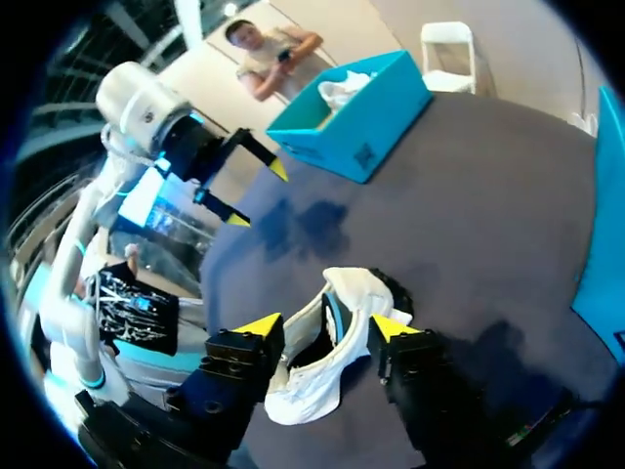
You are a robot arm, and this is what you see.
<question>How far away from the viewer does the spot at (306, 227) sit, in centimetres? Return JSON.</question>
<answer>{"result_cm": 44.4}</answer>
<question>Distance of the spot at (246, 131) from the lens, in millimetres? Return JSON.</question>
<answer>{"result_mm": 239}</answer>
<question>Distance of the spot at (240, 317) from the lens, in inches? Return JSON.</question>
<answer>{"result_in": 18.5}</answer>
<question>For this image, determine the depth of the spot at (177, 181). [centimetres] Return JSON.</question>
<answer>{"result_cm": 163.1}</answer>
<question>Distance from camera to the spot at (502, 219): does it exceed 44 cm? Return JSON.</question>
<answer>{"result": false}</answer>
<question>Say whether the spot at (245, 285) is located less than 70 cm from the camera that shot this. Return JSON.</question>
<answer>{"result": true}</answer>
